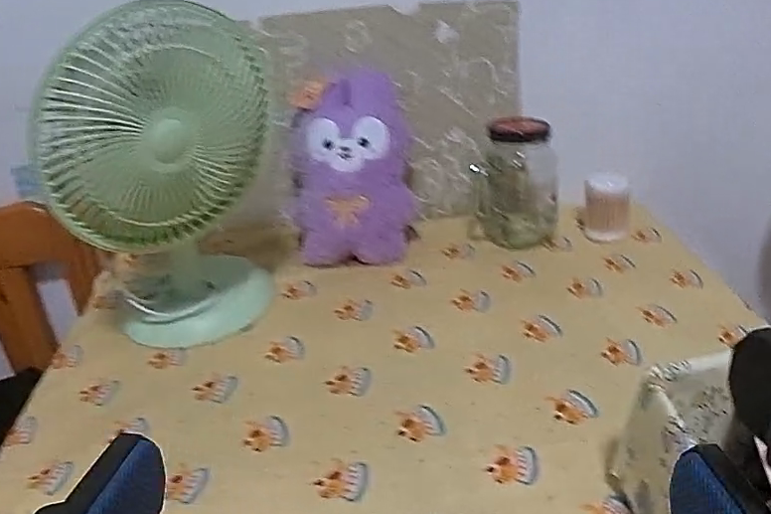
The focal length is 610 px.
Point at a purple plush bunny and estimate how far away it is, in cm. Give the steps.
Position in the image: (348, 146)
Endpoints: (351, 71), (357, 259)
Size in the image = √((357 - 351)² + (259 - 71)²) = 188 px
True size ≈ 22.3 cm
Distance = focal length · true size / size in the image = 610 · 22.3 / 188 = 72.4 cm
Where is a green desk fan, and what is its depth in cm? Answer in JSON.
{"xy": [149, 114], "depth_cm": 44.0}
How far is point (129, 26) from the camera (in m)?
0.41
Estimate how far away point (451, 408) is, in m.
0.47
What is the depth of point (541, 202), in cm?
69.9
